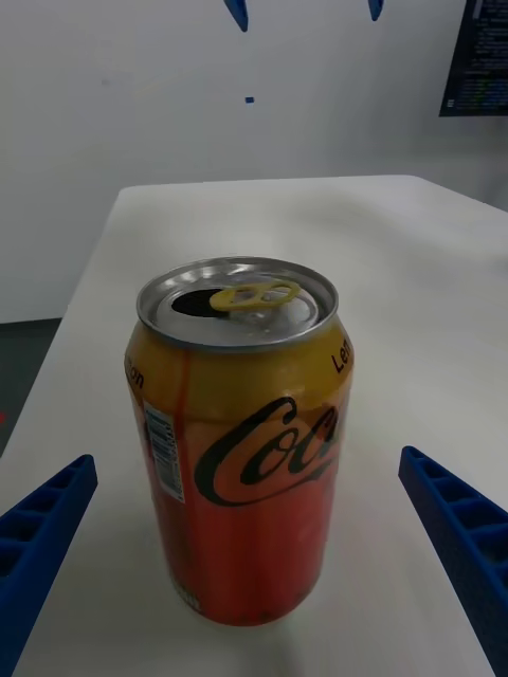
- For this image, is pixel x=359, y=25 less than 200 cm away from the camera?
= yes
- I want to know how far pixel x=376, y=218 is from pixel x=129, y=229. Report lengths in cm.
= 37.3
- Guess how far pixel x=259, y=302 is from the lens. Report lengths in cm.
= 11.7
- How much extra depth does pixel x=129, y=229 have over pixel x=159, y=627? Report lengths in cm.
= 44.1
